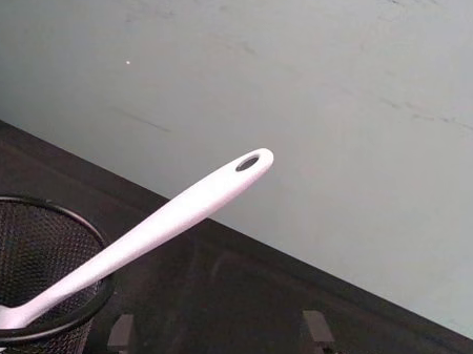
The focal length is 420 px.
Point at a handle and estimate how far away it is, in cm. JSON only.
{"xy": [222, 186], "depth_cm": 16.2}
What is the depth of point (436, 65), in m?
0.575
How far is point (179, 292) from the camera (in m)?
0.335
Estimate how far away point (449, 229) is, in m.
0.659
